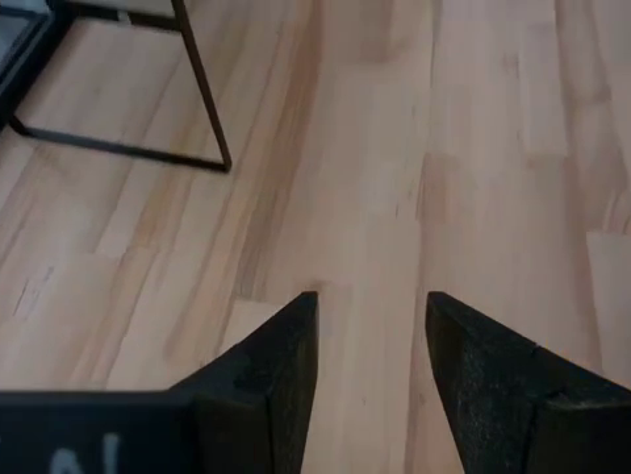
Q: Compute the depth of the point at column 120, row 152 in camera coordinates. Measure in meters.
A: 0.391m.
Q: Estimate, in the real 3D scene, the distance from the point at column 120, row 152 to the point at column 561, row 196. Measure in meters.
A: 0.394m.
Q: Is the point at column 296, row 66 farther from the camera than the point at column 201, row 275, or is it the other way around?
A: The point at column 296, row 66.
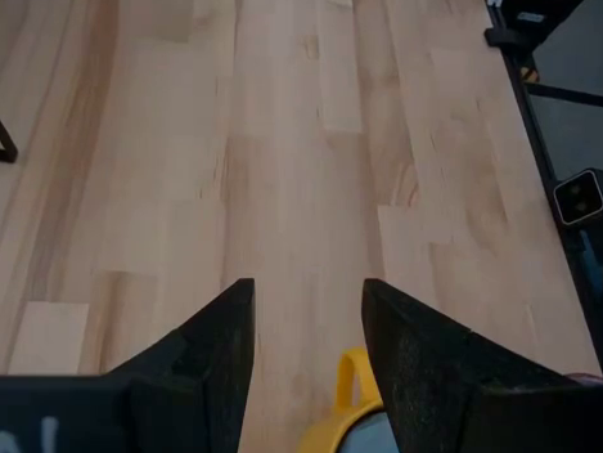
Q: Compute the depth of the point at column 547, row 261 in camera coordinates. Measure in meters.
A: 0.414m.
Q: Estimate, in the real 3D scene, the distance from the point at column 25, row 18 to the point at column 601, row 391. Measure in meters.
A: 0.494m.
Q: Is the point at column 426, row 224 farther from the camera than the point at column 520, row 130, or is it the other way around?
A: The point at column 520, row 130.
